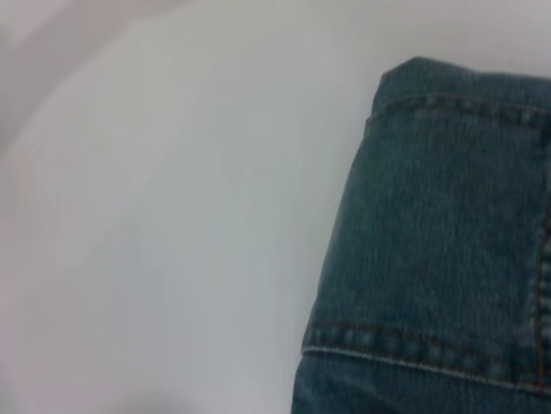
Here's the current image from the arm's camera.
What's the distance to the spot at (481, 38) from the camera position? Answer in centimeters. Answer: 26.6 centimeters.
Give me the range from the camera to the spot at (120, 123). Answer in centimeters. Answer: 31.7 centimeters.
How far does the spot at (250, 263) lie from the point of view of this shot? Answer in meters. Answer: 0.258 meters.
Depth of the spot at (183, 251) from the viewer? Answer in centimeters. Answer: 27.1 centimeters.
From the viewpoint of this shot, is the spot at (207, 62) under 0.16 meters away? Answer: No.
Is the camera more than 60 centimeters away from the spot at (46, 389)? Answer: No.
